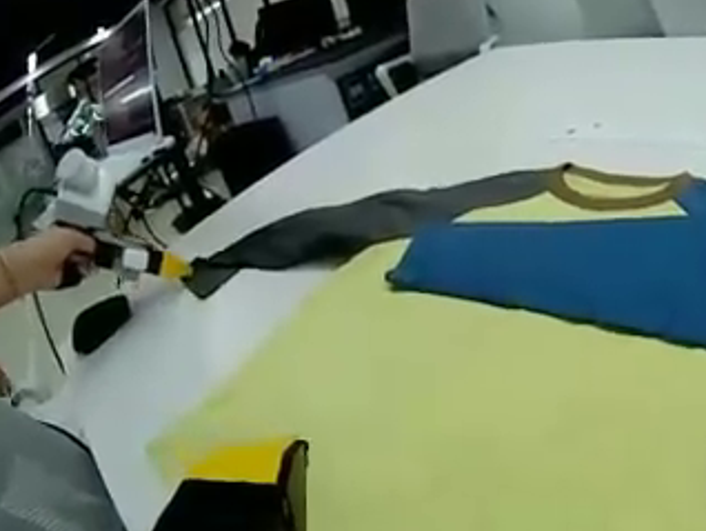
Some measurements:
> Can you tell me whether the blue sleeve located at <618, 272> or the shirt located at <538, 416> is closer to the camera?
Looks like the shirt.
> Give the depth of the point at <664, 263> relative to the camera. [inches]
10.3 inches, roughly.
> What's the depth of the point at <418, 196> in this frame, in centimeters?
Roughly 47.9 centimeters from the viewpoint.
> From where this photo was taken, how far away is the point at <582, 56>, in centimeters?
Looks like 79.2 centimeters.
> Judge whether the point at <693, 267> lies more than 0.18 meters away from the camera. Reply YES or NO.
YES.
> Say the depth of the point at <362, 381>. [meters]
The camera is 0.300 meters from the point at <362, 381>.
